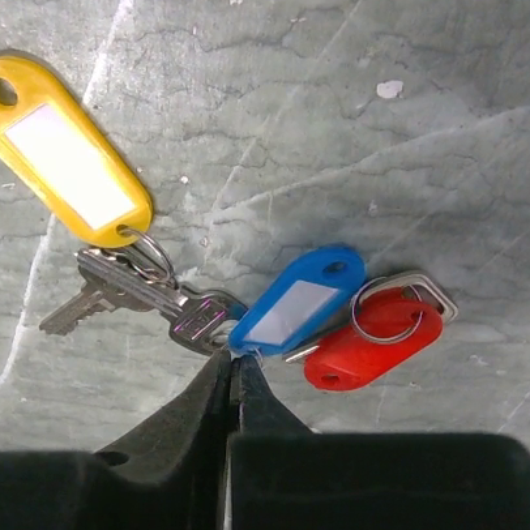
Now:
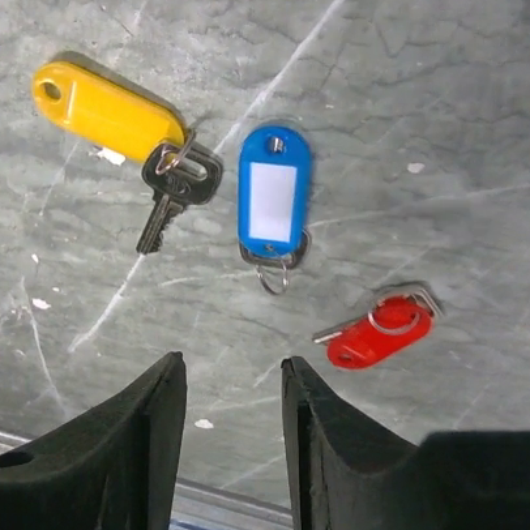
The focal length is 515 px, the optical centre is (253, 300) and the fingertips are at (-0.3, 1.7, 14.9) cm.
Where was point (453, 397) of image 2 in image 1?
[482, 412]
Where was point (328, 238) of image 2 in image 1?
[276, 217]
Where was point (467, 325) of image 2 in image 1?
[494, 319]
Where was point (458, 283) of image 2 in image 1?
[476, 262]
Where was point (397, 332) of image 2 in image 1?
[395, 339]
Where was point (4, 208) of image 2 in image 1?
out of view
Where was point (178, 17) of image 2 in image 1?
out of view
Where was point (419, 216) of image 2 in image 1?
[406, 167]
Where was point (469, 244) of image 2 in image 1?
[486, 202]
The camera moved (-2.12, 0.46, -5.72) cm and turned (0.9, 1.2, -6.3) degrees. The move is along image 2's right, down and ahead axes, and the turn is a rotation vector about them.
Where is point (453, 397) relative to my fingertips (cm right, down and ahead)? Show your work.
Same point in image 1: (482, 412)
Lens distortion: small
With the camera's turn undone = (482, 412) rotated by (-0.9, -1.2, 6.3) degrees = (456, 443)
Disparity in y = 443 - 397 = 46 px
Pixels from centre = 443 - 300 = 143 px
Depth = (focal length · move down - pixels from centre · move ahead) / disparity = (515 · 0.46 - 143 · (-5.72)) / 46 = (236.9 - (-817.96)) / 46 = 1054.86 / 46 = 22.9 cm
Right of the camera = (x - centre x) · depth / focal length = (453 - 253) · 22.9 / 515 = 8.9 cm
Down from the camera = (y - centre y) · depth / focal length = (397 - 300) · 22.9 / 515 = 4.3 cm
From the fingertips = (right, down, depth) - fingertips = (8.9, 4.3, 22.9) - (-0.3, 1.7, 14.9) = (9.2, 2.6, 8.0) cm
Between the fingers? no
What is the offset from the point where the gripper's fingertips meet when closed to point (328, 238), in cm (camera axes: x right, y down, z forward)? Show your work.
Same point in image 1: (276, 217)
Lens distortion: small
With the camera's turn undone = (276, 217) rotated by (-0.9, -1.2, 6.3) degrees = (274, 228)
Disparity in x = 274 - 328 = -54 px
Pixels from centre = 274 - 253 = 21 px
Depth = (focal length · move right - pixels from centre · move ahead) / disparity = (515 · (-2.12) - 21 · (-5.72)) / (-54) = (-1091.8 - (-120.12)) / (-54) = -971.68 / (-54) = 18.0 cm
Right of the camera = (x - centre x) · depth / focal length = (328 - 253) · 18.0 / 515 = 2.6 cm
Down from the camera = (y - centre y) · depth / focal length = (238 - 300) · 18.0 / 515 = -2.2 cm
From the fingertips = (right, down, depth) - fingertips = (2.6, -2.2, 18.0) - (-0.3, 1.7, 14.9) = (2.9, -3.9, 3.1) cm
Between the fingers? no
